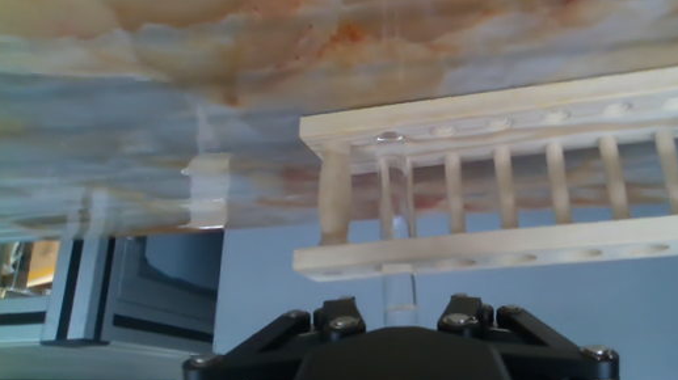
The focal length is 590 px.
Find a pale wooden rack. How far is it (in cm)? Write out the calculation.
Location: (658, 105)
Edges: (546, 86), (563, 262)
Apparent span = √((563 - 546)² + (262 - 86)²) = 177 px
True span ≈ 8.3 cm
Depth = focal length · true span / apparent span = 590 · 8.3 / 177 = 27.7 cm
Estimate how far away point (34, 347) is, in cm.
60.6
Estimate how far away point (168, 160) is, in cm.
36.0
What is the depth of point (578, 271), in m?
0.621
